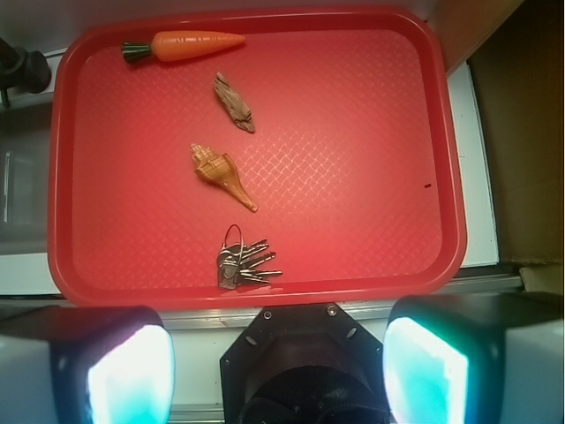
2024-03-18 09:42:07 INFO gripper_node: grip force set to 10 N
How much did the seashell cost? Can't tell from the photo.
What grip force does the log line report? 10 N
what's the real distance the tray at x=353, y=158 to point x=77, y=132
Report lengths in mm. ~297 millimeters
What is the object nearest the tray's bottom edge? A bunch of keys on a ring.
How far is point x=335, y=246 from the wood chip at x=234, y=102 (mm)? ~173 millimeters
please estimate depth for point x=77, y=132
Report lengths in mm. ~305 millimeters
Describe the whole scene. A red tray holds a carrot, a brown piece that looks like wood, a spiral seashell and a bunch of keys. Parts of a dark gripper with glowing pale blue-green areas show along the bottom edge, and pale and brown surfaces surround the tray.
